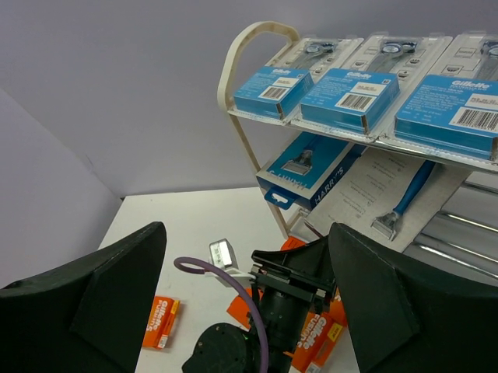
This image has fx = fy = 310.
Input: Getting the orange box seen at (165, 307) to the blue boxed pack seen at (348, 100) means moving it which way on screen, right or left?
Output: right
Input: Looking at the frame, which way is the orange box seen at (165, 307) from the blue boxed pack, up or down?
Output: down
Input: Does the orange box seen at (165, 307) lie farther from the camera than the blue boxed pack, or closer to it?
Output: farther
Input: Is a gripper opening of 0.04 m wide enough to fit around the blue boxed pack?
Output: no
